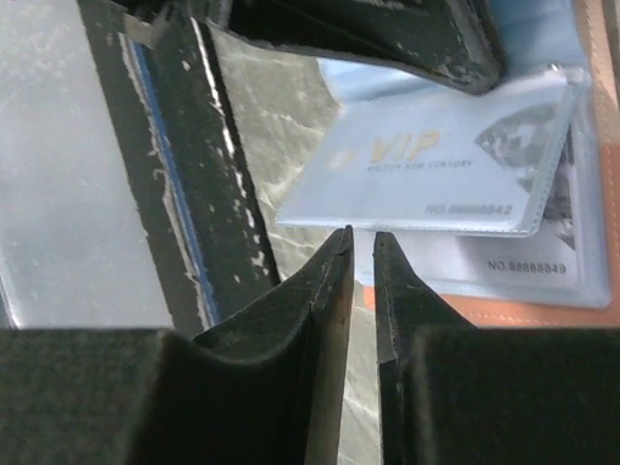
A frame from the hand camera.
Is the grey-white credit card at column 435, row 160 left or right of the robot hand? right
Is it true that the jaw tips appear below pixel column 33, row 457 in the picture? no
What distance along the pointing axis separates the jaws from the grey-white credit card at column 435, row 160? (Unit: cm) 2.3
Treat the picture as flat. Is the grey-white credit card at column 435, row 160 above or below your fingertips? above
